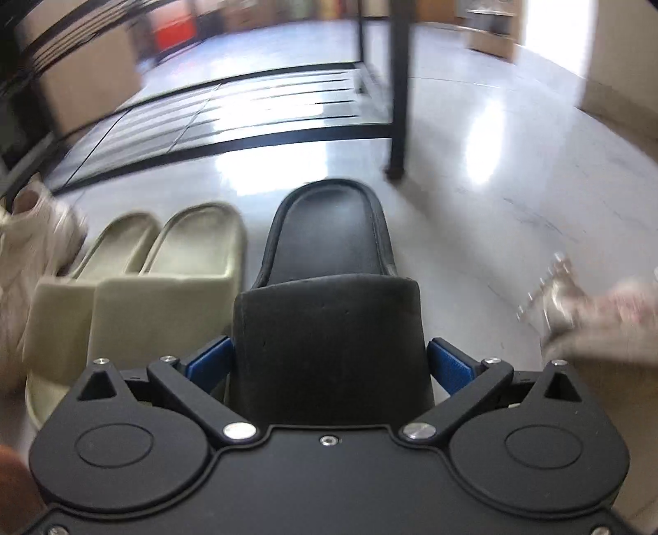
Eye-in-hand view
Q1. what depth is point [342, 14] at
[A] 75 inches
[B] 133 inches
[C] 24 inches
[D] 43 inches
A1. [A] 75 inches

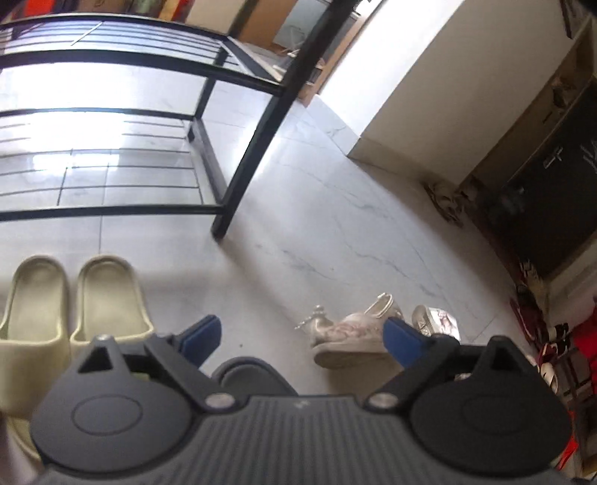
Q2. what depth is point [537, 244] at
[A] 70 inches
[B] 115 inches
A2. [A] 70 inches

